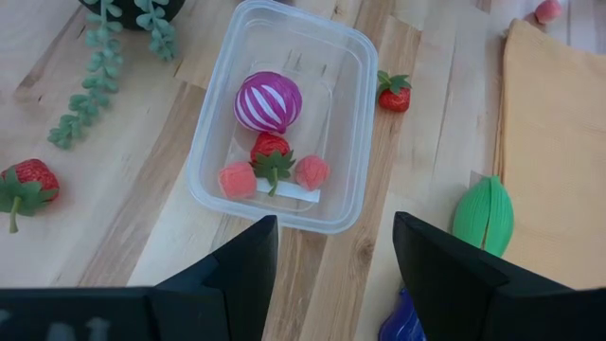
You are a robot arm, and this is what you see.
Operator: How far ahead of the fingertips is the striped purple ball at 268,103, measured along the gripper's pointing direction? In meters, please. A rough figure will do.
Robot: Measured along the approach axis, the fingertips are short of the striped purple ball at 268,103 by 0.13 m.
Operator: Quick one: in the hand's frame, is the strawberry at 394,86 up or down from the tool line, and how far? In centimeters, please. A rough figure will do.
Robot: In gripper coordinates, the vertical correction needed to align with the strawberry at 394,86 is 3 cm up.
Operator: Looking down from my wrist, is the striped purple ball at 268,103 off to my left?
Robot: yes
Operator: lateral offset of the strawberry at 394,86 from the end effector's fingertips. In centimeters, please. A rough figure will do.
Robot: The sideways correction needed to align the end effector with the strawberry at 394,86 is 7 cm right.
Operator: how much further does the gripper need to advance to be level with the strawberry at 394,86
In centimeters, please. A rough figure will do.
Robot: Counting only the direction the gripper points, the strawberry at 394,86 is ahead of the jaw tips by 20 cm.
